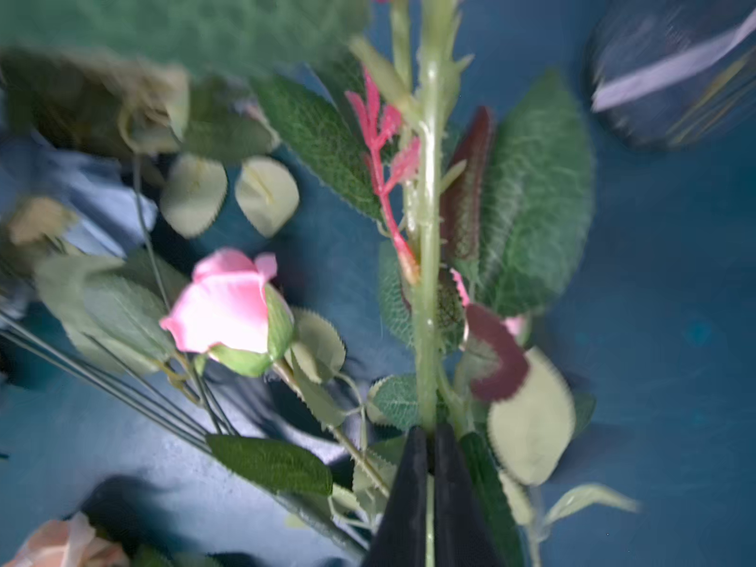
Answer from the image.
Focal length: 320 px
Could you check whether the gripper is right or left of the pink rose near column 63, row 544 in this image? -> Right
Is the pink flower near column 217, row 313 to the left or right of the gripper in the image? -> Left
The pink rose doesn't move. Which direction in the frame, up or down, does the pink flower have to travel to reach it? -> Down
